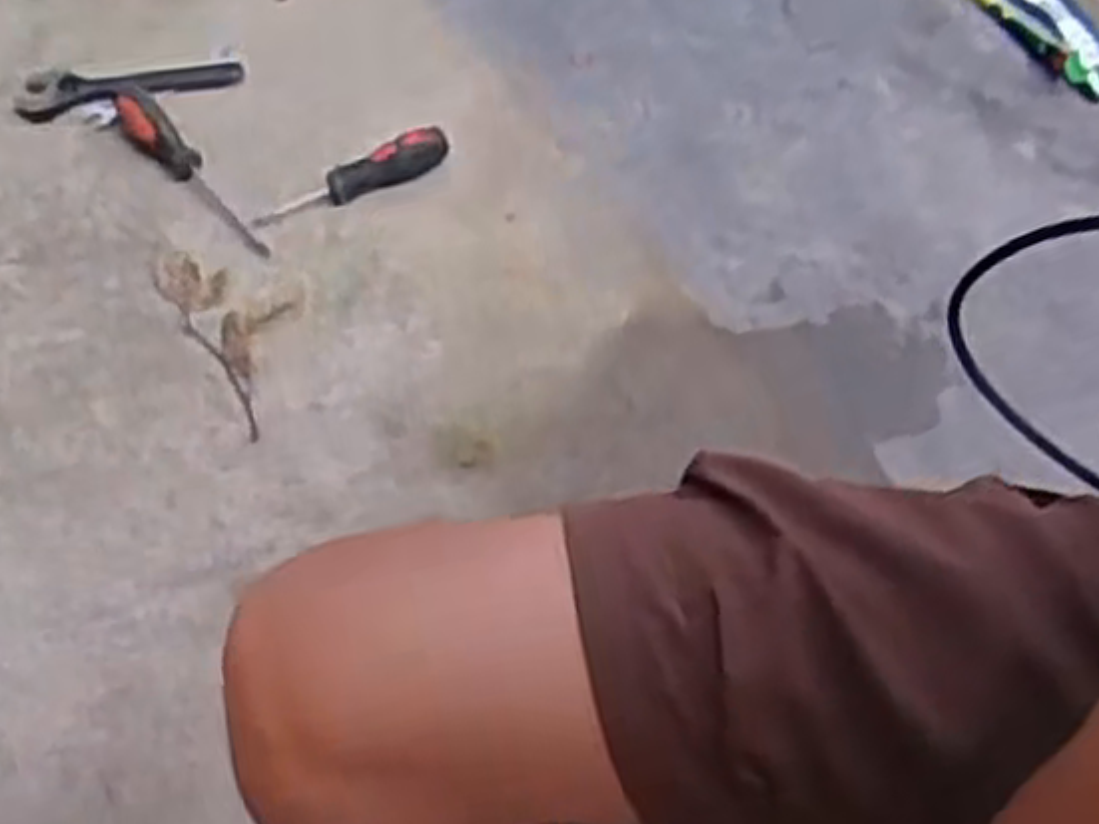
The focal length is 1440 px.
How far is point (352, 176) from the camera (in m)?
1.198
